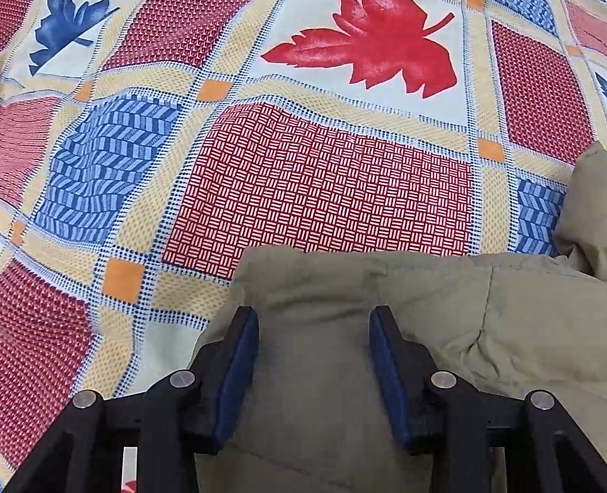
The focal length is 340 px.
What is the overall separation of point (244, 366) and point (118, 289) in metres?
0.079

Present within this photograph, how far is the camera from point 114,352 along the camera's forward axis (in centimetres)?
14.1

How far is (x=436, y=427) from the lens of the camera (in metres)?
0.066

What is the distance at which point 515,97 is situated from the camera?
197 mm

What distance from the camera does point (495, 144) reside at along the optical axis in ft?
0.594

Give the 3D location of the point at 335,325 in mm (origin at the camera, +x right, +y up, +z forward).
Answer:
(12, -29, 122)

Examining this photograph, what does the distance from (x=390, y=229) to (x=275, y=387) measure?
0.090m

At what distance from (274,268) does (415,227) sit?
0.073 m

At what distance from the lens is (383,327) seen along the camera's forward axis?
4.12 inches

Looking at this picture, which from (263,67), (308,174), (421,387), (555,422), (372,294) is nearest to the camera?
(555,422)

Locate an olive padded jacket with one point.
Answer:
[555, 347]

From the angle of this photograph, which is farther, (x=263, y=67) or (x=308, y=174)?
(x=263, y=67)

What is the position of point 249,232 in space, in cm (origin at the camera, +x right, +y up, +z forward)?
(-2.5, 0.6, 15.3)

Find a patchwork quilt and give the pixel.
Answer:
(326, 183)

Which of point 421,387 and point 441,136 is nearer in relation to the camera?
point 421,387

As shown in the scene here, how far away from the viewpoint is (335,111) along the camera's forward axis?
0.182m

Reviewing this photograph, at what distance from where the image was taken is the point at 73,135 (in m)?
0.178

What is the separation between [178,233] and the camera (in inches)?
5.80
